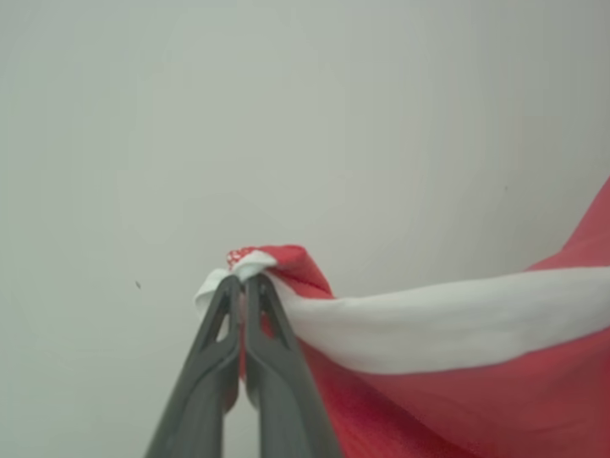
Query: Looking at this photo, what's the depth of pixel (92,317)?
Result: 41.0 cm
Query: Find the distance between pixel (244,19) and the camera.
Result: 47.5 cm
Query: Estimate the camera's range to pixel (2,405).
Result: 36.6 cm
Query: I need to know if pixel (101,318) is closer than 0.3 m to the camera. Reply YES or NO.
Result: NO
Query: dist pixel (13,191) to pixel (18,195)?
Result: 0.5 cm
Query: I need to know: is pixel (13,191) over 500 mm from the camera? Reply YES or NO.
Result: NO
